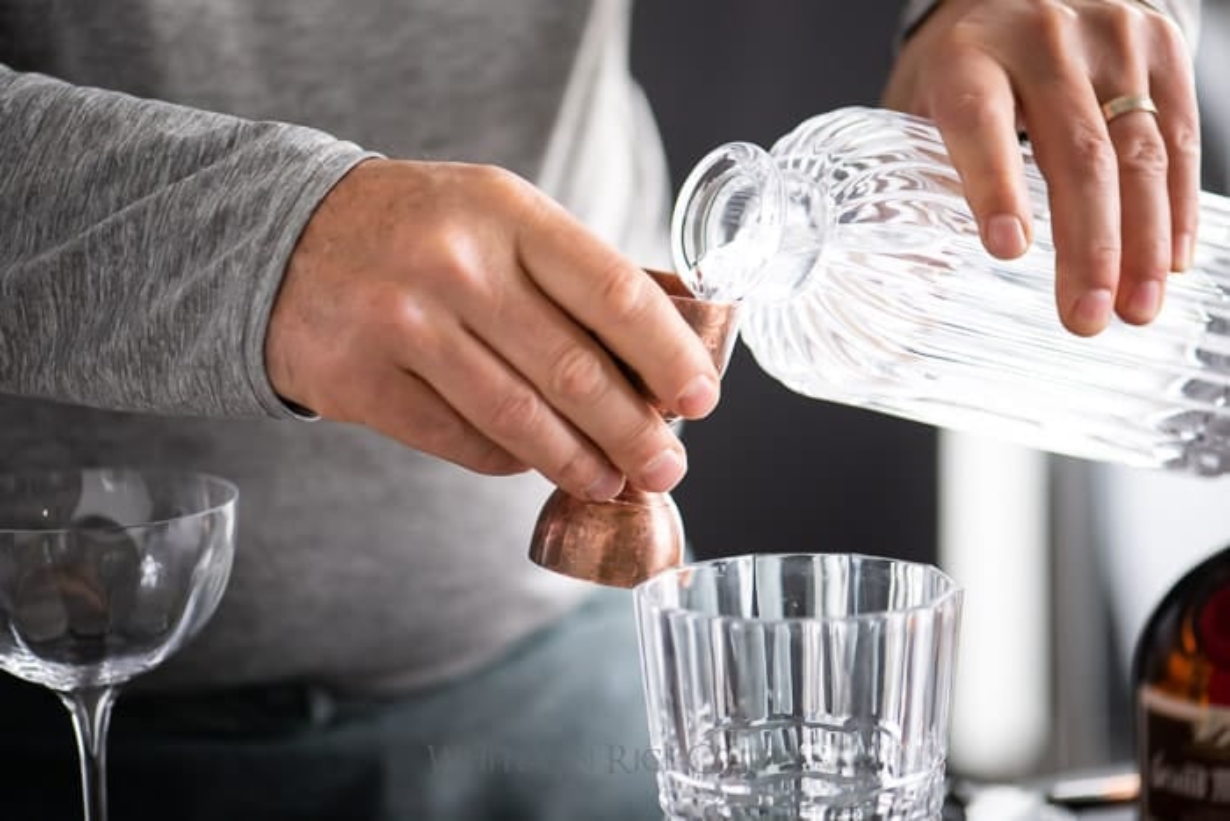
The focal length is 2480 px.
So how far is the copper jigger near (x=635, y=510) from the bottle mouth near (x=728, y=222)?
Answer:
approx. 10 centimetres
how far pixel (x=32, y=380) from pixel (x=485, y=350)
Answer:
approx. 18 centimetres
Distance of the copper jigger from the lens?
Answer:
approx. 70 centimetres
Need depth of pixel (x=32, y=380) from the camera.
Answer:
approx. 79 centimetres
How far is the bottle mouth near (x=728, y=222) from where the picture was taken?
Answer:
approx. 76 centimetres
